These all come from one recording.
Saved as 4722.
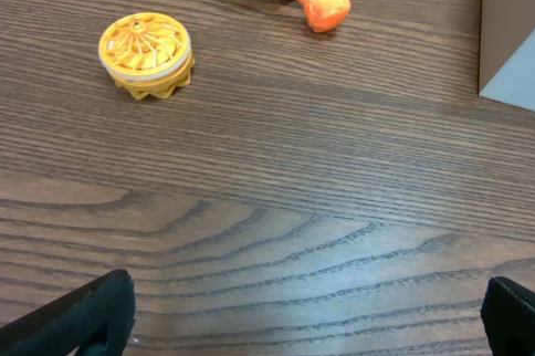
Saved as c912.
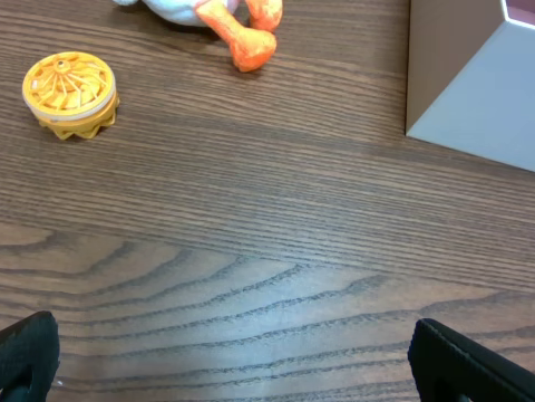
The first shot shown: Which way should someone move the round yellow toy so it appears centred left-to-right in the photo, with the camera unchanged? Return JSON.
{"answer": "right"}

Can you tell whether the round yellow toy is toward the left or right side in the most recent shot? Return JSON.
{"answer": "left"}

